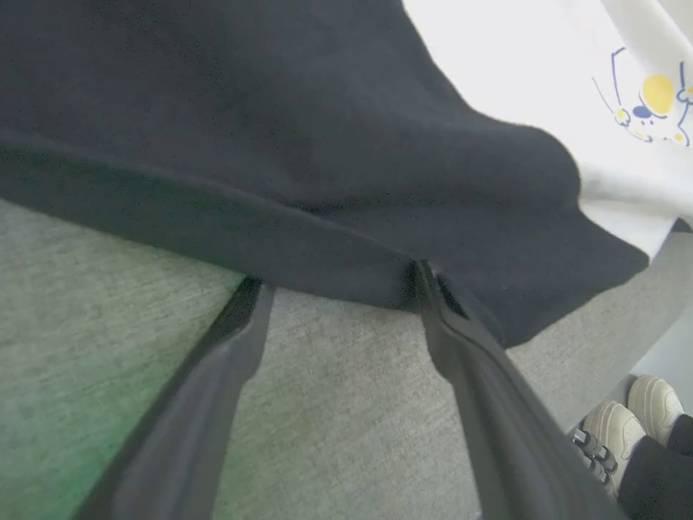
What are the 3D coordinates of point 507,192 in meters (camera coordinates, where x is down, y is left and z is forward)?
(-0.026, -0.063, 0.140)

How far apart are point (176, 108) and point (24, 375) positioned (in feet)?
0.253

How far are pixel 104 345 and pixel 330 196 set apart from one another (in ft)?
0.250

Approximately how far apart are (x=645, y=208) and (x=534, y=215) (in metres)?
0.079

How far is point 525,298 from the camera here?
0.489 feet

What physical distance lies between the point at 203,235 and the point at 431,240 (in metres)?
0.080

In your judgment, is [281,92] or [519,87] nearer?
[281,92]

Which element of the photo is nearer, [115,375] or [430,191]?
[115,375]

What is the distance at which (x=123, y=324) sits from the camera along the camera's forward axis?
90 mm

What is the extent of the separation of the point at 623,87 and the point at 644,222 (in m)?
0.079

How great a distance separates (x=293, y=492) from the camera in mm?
110

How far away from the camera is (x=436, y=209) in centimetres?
13.5

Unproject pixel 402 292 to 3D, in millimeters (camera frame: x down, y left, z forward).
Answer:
(11, -20, 127)

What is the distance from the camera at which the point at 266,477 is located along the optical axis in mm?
107

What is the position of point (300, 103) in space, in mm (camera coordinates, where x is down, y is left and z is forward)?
(-47, 14, 104)

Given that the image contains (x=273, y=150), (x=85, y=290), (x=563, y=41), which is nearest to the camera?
(x=85, y=290)

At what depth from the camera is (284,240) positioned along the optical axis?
10.9 cm

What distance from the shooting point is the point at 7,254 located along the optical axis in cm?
8.0

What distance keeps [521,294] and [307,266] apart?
91mm

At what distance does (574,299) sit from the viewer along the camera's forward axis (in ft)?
0.536

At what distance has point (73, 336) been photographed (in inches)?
3.38

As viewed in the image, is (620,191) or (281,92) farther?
(620,191)

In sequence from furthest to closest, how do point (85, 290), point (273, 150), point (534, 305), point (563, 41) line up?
point (563, 41)
point (534, 305)
point (273, 150)
point (85, 290)
